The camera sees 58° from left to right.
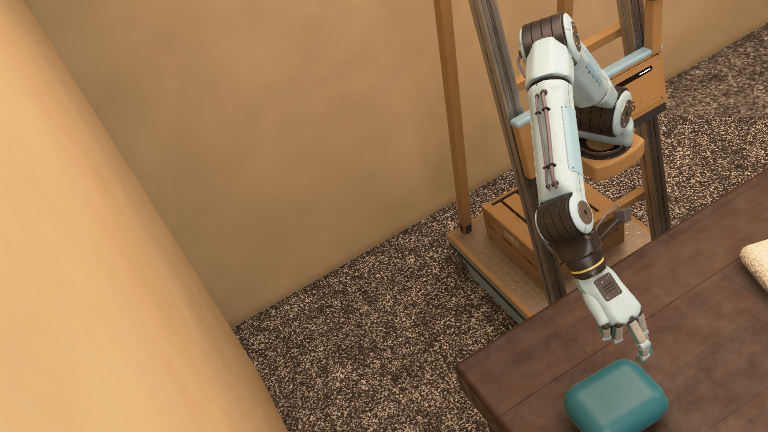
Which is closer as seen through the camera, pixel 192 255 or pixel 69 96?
pixel 69 96

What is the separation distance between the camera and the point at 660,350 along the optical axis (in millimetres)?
1450

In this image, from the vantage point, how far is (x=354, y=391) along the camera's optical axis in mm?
2397

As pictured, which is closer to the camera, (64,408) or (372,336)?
(64,408)

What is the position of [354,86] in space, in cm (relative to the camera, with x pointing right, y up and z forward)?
(-10.4, 45.7, 243.1)

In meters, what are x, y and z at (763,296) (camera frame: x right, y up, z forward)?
(0.818, -0.174, 1.484)

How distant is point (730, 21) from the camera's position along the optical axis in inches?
127.20

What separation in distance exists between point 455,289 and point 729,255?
1178 millimetres

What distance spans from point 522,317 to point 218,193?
1123mm

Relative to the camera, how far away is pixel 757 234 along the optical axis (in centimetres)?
160.6

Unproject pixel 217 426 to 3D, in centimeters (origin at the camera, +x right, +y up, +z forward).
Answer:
(-22.6, -28.6, 93.4)

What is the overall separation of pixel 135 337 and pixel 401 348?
1819 millimetres

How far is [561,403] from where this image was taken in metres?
1.416

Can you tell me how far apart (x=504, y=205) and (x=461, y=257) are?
0.289 metres

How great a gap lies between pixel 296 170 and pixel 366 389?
81.7cm

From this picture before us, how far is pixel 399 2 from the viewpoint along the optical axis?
234.1 centimetres

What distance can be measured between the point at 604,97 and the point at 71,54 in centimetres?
143.8

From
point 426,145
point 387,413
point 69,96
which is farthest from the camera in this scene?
point 426,145

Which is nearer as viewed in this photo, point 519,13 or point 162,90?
point 162,90

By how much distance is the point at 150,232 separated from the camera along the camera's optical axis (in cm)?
148.4

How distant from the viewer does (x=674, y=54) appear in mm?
3164

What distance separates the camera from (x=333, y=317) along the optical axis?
2665 millimetres

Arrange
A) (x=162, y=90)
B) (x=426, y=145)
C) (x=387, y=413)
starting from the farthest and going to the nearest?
1. (x=426, y=145)
2. (x=387, y=413)
3. (x=162, y=90)
